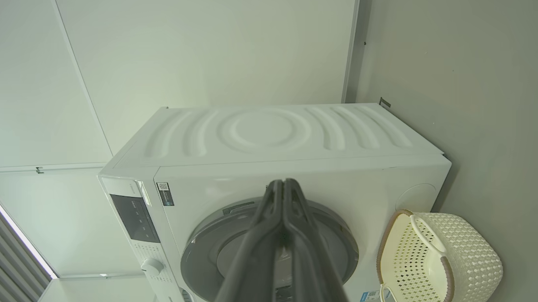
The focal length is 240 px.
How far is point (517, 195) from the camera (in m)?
0.442
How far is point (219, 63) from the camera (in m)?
1.025
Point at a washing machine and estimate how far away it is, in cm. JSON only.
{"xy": [185, 179], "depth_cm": 51.8}
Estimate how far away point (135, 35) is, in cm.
93.0
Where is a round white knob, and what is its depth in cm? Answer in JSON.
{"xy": [152, 266], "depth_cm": 64.4}
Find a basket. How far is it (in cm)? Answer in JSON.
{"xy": [457, 285], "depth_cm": 43.3}
